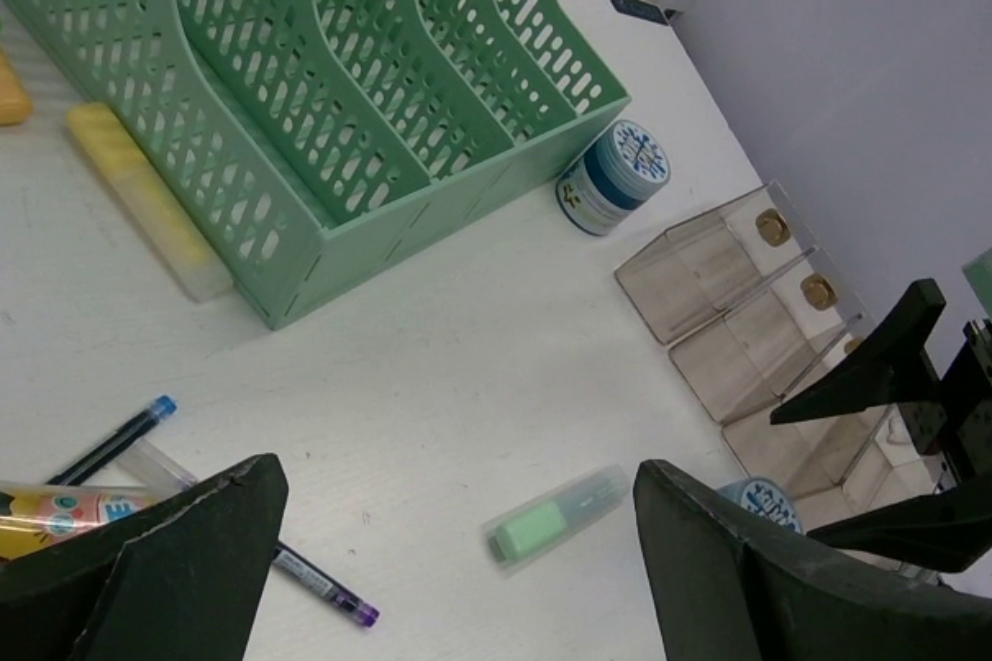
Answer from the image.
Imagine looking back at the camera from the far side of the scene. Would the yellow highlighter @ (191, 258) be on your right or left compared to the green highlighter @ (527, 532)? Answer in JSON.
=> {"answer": "right"}
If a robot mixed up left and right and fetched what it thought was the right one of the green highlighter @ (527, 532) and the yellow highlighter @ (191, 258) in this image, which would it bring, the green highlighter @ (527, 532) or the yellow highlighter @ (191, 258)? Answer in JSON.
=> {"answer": "the yellow highlighter"}
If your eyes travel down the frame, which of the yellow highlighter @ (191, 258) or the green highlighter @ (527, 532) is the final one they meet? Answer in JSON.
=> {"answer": "the green highlighter"}
